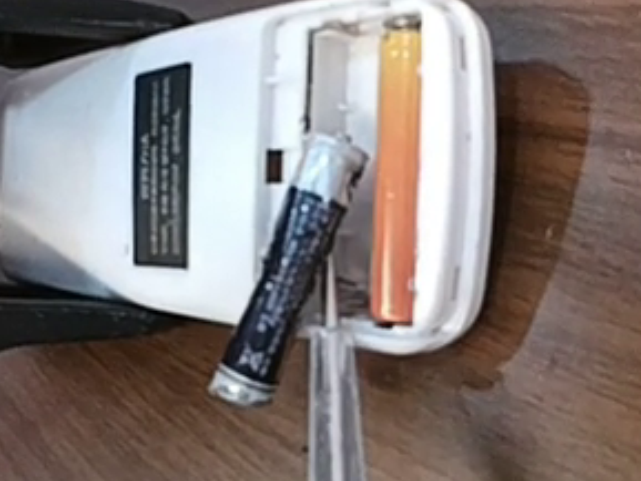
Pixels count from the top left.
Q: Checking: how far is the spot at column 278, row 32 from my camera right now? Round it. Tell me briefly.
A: I'd say 12cm.
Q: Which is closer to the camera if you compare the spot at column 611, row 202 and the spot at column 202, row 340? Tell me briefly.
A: The spot at column 611, row 202 is closest.
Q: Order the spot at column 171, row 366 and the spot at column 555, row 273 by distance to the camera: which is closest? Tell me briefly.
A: The spot at column 555, row 273 is closer to the camera.
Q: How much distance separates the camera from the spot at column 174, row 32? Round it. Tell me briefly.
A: Roughly 14cm from the viewpoint.
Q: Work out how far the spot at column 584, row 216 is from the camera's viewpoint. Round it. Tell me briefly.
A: 11cm.
